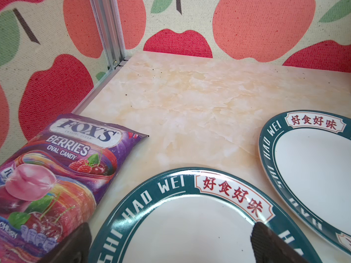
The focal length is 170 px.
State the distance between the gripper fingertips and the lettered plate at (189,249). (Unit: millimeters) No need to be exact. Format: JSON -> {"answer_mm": 65}
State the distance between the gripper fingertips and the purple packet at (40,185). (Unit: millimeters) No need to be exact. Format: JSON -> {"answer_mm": 134}
